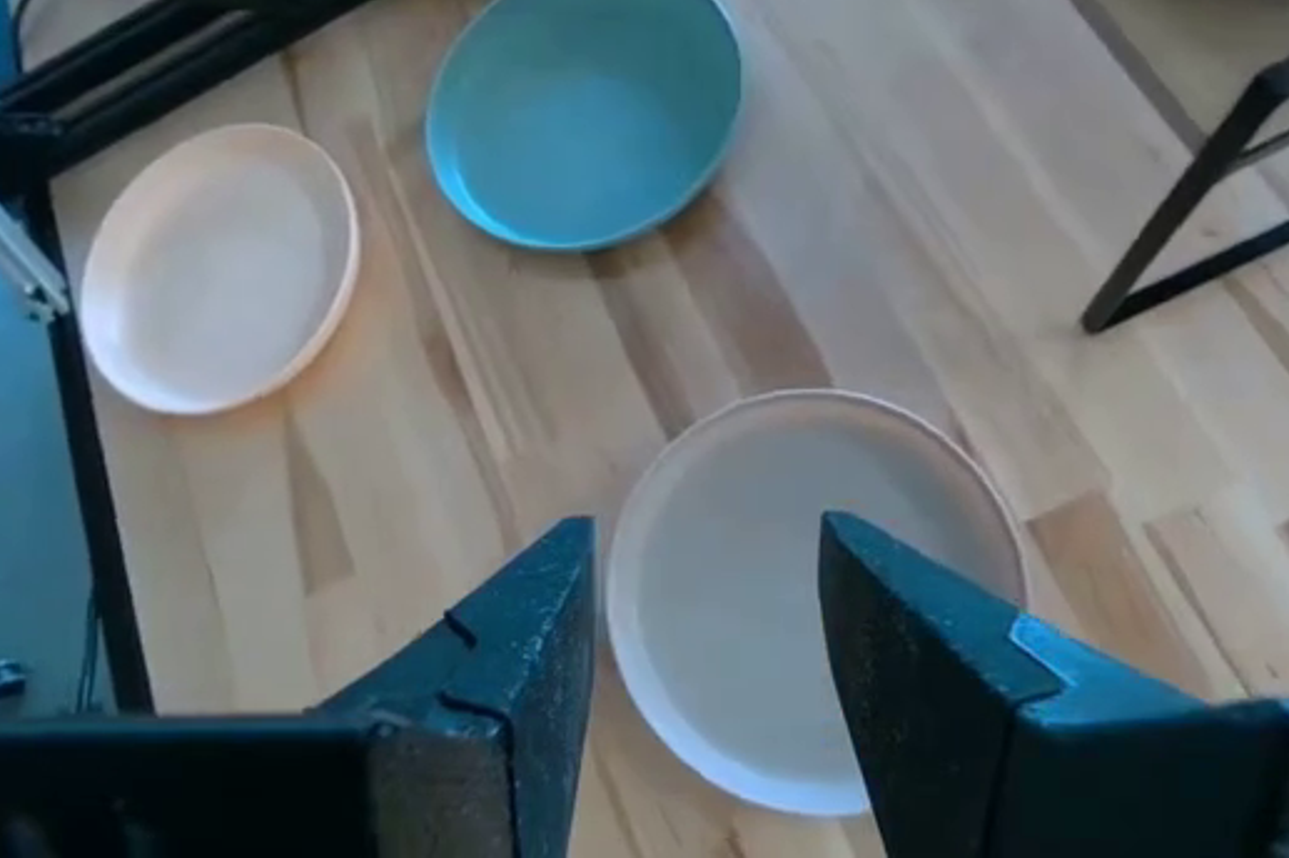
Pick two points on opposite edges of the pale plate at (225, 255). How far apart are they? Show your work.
True size ~ 18.5 cm
Opposite edges: (110, 382), (330, 161)
Size in the image = sqrt((330 - 110)**2 + (382 - 161)**2) = 312 px
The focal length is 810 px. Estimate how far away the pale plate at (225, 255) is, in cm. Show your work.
Distance = focal length * true size / size in the image = 810 * 18.5 / 312 = 48.0 cm
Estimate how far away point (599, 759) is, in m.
0.381
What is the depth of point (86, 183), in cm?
55.0
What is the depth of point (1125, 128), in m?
0.403
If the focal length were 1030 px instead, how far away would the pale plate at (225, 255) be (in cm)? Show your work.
Distance = focal length * true size / size in the image = 1030 * 18.5 / 312 = 61.1 cm
